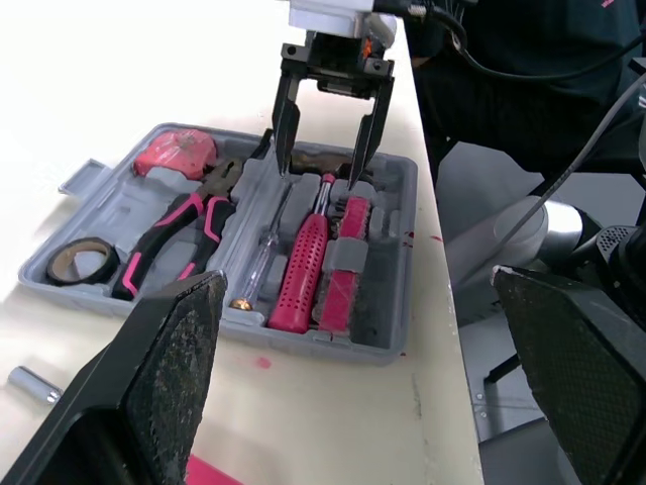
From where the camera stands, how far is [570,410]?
0.072 m

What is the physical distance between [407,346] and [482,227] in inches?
9.96

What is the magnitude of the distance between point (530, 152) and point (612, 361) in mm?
946

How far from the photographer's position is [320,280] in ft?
0.840

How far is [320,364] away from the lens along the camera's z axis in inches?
8.89

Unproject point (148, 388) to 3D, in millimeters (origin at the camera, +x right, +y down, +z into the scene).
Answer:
(-27, 22, 60)

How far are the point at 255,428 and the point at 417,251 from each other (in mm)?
165

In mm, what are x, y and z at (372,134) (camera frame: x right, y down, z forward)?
(34, -75, 274)

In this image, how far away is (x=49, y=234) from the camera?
0.279 meters

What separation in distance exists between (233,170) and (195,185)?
3.3 cm

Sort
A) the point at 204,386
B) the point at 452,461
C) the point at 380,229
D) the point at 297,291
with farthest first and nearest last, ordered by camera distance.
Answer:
the point at 380,229, the point at 297,291, the point at 452,461, the point at 204,386

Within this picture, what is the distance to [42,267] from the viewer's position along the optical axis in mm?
248

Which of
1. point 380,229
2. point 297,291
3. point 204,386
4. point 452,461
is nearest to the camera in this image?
point 204,386

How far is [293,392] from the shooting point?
0.214 m

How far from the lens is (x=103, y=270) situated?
242mm

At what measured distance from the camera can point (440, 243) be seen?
305 millimetres

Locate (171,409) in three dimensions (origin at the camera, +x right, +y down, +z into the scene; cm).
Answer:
(-2.6, 2.9, 6.7)

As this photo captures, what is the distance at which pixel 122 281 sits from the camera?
23.6 centimetres

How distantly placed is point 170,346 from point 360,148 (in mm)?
238

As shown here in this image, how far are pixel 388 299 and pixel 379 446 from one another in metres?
0.083

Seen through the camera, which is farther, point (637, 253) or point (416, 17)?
point (637, 253)

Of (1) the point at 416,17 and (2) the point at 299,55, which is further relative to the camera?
(2) the point at 299,55

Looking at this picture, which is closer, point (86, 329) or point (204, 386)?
point (204, 386)
